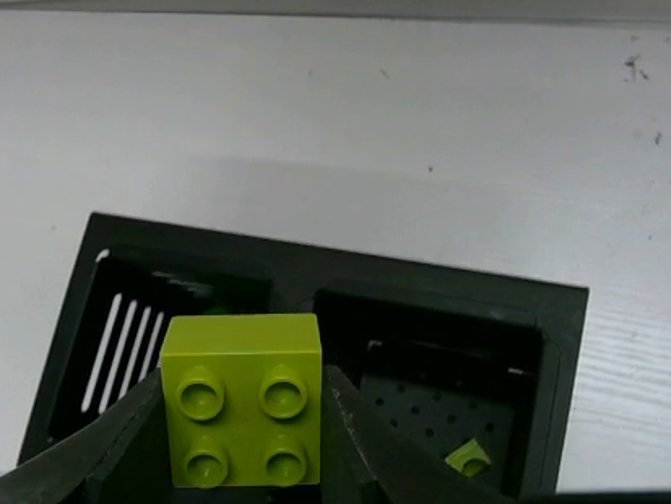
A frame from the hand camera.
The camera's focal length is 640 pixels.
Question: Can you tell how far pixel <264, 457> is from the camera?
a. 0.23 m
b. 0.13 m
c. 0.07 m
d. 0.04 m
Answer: b.

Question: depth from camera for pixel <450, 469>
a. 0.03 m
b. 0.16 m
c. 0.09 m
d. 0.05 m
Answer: c.

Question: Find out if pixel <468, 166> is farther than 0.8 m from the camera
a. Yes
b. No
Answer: b.

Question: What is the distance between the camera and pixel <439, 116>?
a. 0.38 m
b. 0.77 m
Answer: a.

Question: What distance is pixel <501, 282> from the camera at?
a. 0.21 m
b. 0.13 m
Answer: a.

